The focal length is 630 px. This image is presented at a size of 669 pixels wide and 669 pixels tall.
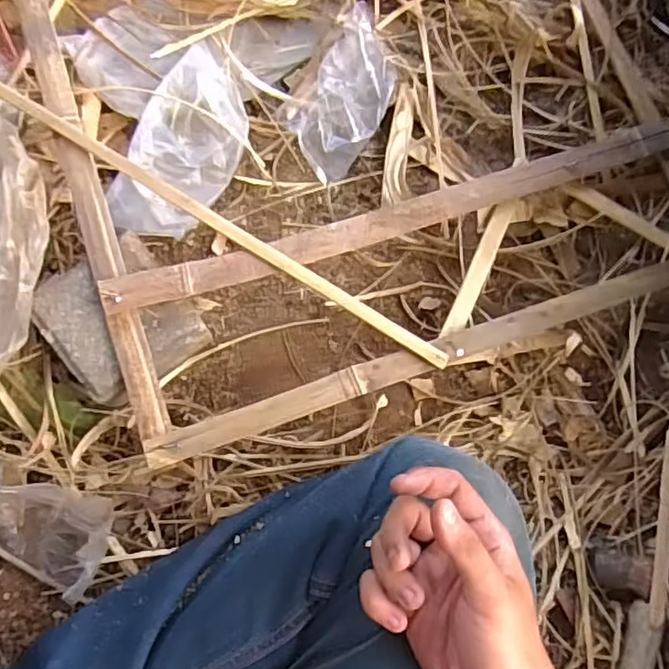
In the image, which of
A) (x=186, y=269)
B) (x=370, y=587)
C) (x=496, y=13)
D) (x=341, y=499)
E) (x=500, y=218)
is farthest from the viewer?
(x=496, y=13)

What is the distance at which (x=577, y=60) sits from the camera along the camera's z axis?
0.605 metres

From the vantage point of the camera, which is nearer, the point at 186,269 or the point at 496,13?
the point at 186,269

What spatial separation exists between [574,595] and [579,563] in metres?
0.026

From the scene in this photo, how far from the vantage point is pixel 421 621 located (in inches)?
13.51

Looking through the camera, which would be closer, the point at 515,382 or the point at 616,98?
the point at 515,382

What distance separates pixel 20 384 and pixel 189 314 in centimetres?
14.8

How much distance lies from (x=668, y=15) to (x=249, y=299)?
505 mm

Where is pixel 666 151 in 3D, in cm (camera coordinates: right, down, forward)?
(30.2, -16.5, 58.3)

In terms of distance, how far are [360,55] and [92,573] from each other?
18.68 inches

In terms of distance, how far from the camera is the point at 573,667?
1.627 feet

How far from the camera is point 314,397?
1.527ft

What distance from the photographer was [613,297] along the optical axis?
0.525 meters

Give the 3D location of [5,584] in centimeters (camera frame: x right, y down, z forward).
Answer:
(-26.8, 20.3, 50.6)

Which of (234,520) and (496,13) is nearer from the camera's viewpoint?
(234,520)

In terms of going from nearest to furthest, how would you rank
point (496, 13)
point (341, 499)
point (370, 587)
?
point (370, 587) → point (341, 499) → point (496, 13)

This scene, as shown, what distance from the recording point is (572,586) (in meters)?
0.510

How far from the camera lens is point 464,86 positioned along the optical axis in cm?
59.1

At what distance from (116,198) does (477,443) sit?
36.0cm

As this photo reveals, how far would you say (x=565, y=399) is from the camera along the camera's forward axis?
1.738 ft

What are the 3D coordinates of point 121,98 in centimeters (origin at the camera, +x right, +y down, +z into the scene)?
(-18.1, -20.0, 55.3)

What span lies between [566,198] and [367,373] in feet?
0.830

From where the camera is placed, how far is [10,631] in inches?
19.63
